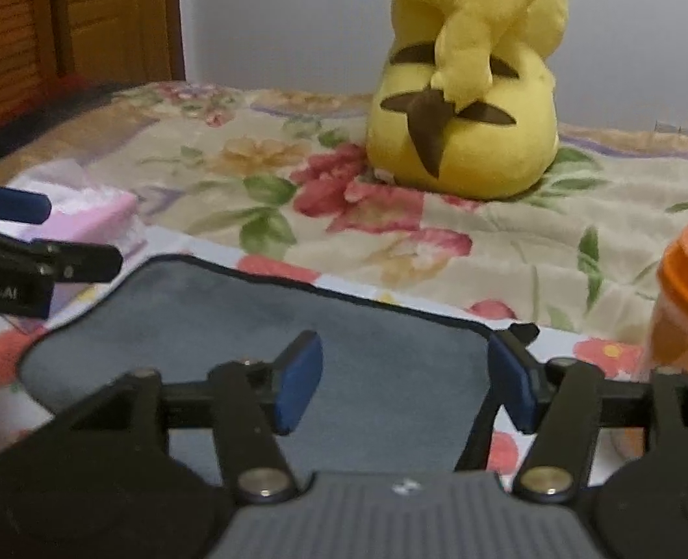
Between the surface at (63,247) and the surface at (176,325), how far is it? (Unit: cm) 16.6
The surface at (176,325) is less than 22 cm from camera, true? (Y/N) N
Out of the surface at (63,247) and the surface at (488,300), which is closer in? surface at (63,247)
At what distance from the camera does the surface at (624,511) appear? (Unit: cm) 4.6
So how far away from us is the surface at (586,344) in this picture? (Unit: cm) 31.9
